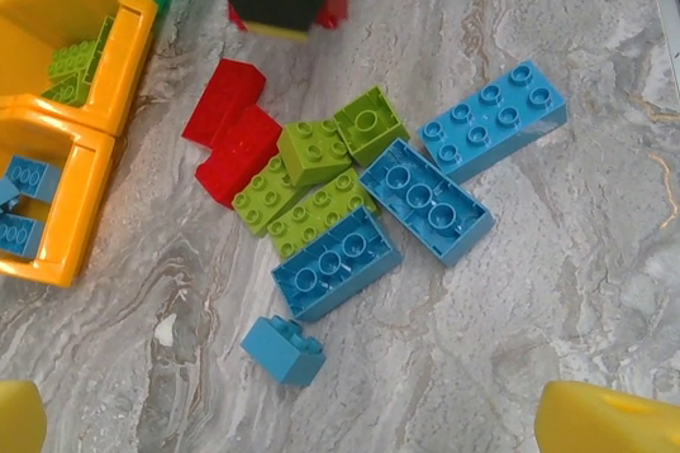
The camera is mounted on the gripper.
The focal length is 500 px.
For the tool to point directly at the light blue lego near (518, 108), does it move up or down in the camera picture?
Up
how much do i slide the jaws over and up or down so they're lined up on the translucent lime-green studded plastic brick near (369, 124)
4.6 centimetres right and 0.1 centimetres up
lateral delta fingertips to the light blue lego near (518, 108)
11.3 centimetres right
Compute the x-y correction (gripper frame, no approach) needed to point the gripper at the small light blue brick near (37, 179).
21.2 centimetres left and 7.5 centimetres down
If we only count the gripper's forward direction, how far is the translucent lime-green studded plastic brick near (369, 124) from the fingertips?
21.1 centimetres
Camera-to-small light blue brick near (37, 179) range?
41.9 centimetres
